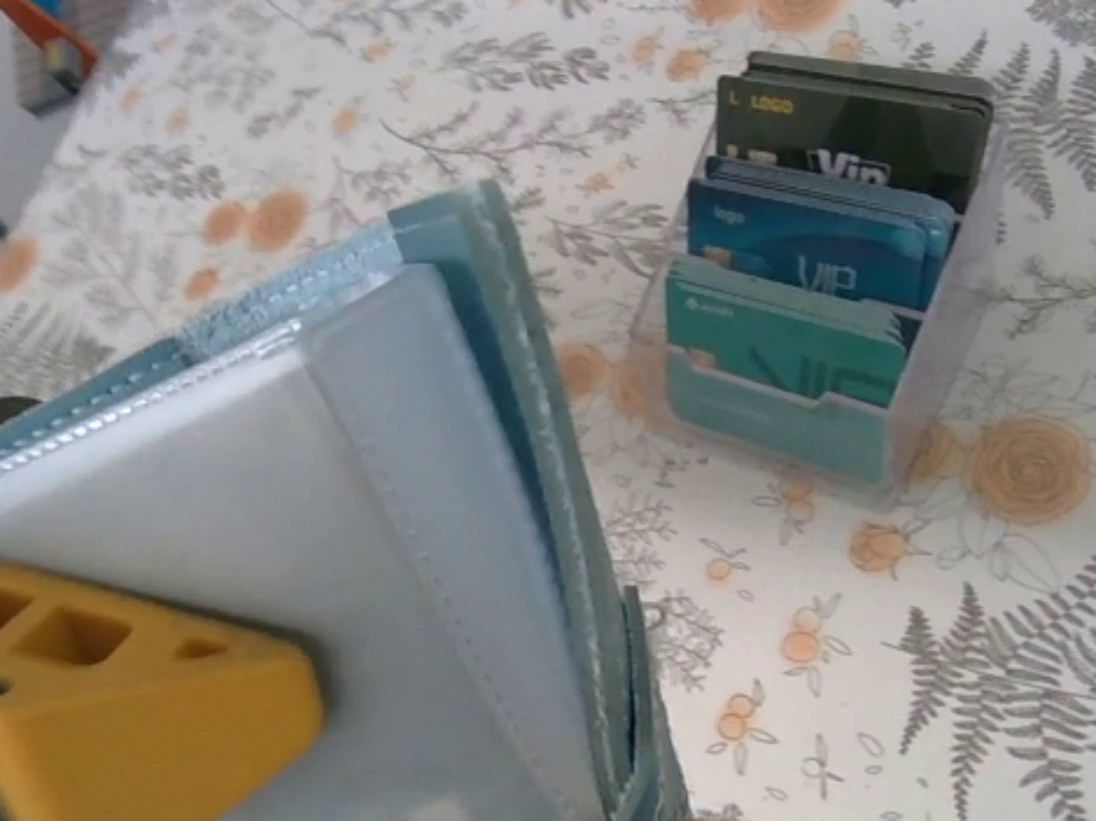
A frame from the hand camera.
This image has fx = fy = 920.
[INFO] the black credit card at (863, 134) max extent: 9 cm
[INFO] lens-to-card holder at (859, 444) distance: 31 cm
